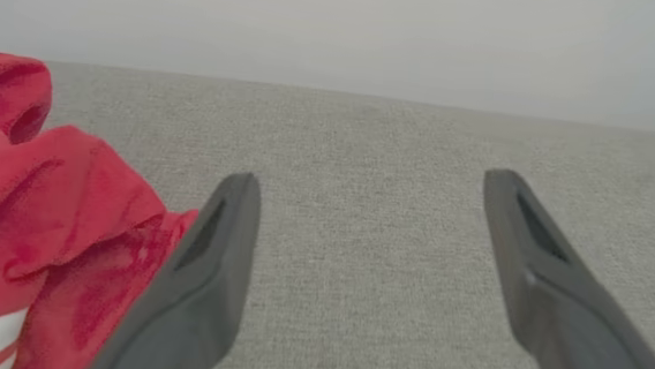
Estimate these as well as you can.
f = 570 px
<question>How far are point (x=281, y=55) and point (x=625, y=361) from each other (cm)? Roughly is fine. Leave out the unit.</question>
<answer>51</answer>
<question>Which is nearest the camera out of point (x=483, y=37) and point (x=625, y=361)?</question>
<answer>point (x=625, y=361)</answer>
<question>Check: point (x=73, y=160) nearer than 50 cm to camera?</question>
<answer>Yep.</answer>
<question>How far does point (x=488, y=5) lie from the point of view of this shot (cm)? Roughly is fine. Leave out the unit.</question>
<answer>52</answer>
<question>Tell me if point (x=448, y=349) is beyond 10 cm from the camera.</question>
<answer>Yep.</answer>
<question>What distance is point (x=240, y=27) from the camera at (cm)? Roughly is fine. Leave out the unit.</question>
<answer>53</answer>
